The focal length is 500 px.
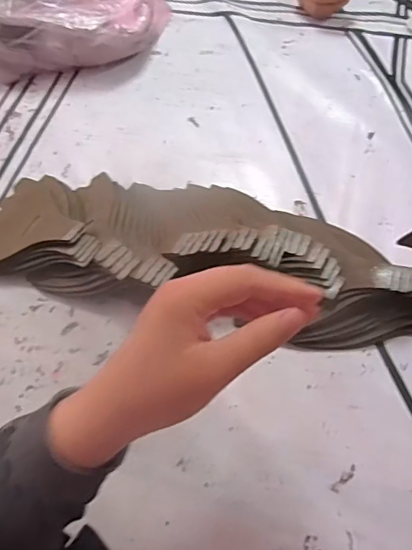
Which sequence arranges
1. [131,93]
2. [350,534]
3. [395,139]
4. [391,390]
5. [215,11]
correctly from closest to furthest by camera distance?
1. [350,534]
2. [391,390]
3. [395,139]
4. [131,93]
5. [215,11]

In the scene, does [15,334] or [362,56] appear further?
[362,56]

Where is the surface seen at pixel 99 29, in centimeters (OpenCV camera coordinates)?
(-14.2, -32.8, 64.7)

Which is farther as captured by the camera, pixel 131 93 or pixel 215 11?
pixel 215 11

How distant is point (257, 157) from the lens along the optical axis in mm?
591

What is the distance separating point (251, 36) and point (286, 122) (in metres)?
0.190

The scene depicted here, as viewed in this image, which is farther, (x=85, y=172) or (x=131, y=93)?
(x=131, y=93)

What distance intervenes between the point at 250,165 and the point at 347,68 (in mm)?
219

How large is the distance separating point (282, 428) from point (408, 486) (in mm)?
108

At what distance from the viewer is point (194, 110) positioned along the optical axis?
0.643 meters

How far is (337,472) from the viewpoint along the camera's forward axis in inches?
16.57

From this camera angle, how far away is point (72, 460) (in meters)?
0.278

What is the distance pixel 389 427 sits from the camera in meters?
0.433

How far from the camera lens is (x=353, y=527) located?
0.401 m

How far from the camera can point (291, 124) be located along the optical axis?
24.09 inches

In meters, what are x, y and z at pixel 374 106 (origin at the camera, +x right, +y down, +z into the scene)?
(0.217, -0.217, 0.622)

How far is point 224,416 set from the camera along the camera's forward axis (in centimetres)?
44.5

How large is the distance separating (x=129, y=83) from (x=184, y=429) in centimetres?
47.2

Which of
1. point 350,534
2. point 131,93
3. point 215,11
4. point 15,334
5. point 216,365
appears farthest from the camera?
point 215,11

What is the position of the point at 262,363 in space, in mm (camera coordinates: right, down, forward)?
(52, 80, 465)

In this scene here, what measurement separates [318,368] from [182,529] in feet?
0.573

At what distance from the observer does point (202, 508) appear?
1.362 feet

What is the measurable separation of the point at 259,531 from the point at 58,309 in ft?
0.904
